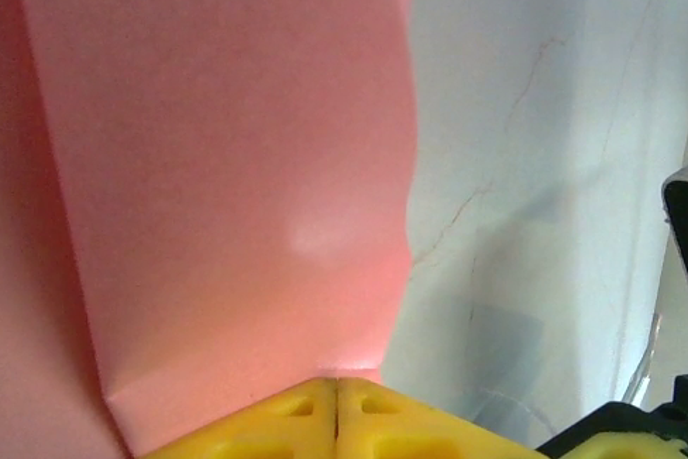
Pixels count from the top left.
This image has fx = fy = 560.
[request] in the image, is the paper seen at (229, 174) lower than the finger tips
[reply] no
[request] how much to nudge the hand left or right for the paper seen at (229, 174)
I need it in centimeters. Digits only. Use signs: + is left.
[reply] +1.5
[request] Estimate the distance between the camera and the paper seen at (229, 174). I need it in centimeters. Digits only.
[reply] 7.3
